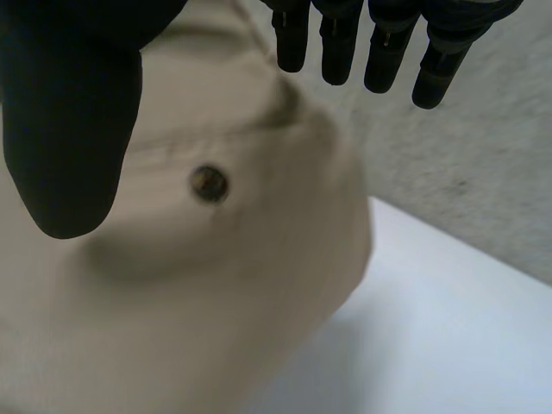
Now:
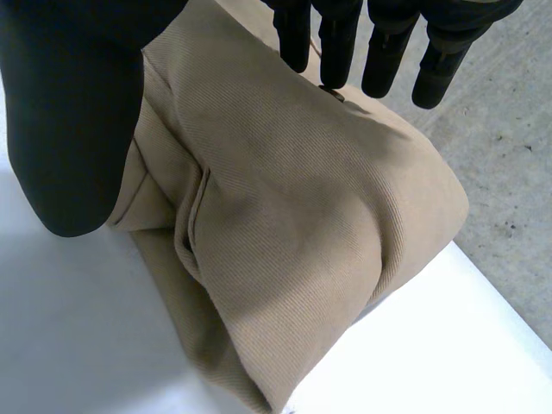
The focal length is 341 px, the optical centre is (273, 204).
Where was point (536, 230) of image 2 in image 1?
[483, 178]
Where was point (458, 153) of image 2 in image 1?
[383, 135]
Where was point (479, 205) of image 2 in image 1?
[425, 175]
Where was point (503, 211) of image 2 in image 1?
[446, 173]
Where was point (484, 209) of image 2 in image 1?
[429, 177]
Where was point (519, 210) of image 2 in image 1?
[460, 166]
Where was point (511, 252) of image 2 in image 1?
[472, 207]
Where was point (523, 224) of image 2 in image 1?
[470, 177]
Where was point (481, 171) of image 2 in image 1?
[411, 143]
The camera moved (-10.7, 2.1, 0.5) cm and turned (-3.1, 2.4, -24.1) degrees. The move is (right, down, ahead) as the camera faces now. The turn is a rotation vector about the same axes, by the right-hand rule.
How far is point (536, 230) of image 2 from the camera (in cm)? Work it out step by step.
In image 1: (483, 178)
Lens distortion: small
Corrected for the turn = (483, 178) rotated by (3.1, -2.4, 24.1) degrees = (460, 244)
Shift in x = 460 − 536 = -76 px
Pixels from centre = 460 − 273 = 187 px
Depth = (focal length × move right − pixels from centre × move ahead) / shift = (341 × (-10.7) − 187 × 0.5) / (-76) = (-3648.7 − 93.5) / (-76) = -3742.2 / (-76) = 49.2 cm
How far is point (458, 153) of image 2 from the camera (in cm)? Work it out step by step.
In image 1: (383, 135)
Lens distortion: small
Corrected for the turn = (383, 135) rotated by (3.1, -2.4, 24.1) degrees = (391, 165)
Shift in x = 391 − 458 = -67 px
Pixels from centre = 391 − 273 = 118 px
Depth = (focal length × move right − pixels from centre × move ahead) / shift = (341 × (-10.7) − 118 × 0.5) / (-67) = (-3648.7 − 59) / (-67) = -3707.7 / (-67) = 55.3 cm
